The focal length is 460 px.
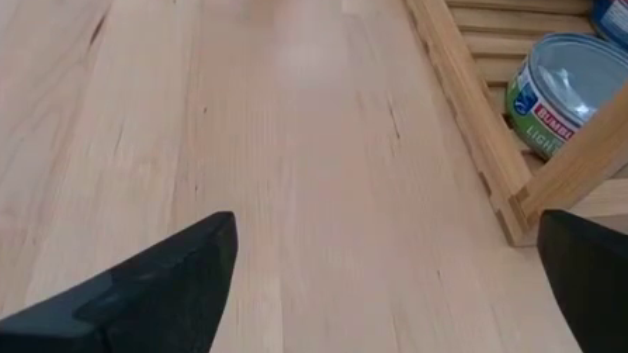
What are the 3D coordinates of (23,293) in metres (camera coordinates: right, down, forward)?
(-0.109, 0.044, 0.179)

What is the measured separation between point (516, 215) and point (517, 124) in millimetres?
64

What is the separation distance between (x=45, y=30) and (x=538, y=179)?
0.885ft

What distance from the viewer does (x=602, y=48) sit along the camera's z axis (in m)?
0.27

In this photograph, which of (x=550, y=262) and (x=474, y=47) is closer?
(x=550, y=262)

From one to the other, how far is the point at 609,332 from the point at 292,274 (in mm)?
136

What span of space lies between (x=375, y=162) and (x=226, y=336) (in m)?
0.11

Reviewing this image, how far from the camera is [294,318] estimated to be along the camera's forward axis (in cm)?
18.9

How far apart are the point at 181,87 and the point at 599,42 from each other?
9.87 inches

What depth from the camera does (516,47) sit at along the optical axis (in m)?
0.31

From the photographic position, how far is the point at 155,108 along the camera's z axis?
0.24 meters

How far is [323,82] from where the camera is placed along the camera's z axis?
270 millimetres

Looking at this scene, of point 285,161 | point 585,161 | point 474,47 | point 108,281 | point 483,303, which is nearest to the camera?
point 108,281

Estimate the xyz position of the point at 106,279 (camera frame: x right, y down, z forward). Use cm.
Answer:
(-3.2, 1.6, 7.4)

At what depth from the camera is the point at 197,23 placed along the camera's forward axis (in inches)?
11.00

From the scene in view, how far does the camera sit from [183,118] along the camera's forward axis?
0.777 ft

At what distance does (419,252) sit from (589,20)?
0.27 metres

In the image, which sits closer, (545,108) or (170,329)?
(170,329)

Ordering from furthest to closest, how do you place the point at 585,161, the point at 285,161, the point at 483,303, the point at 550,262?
the point at 285,161 → the point at 483,303 → the point at 585,161 → the point at 550,262

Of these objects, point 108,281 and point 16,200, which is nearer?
point 108,281

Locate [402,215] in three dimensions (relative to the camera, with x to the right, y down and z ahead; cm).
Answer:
(4.4, 1.9, 22.6)

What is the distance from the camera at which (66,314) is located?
63 mm

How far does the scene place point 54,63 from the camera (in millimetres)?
244
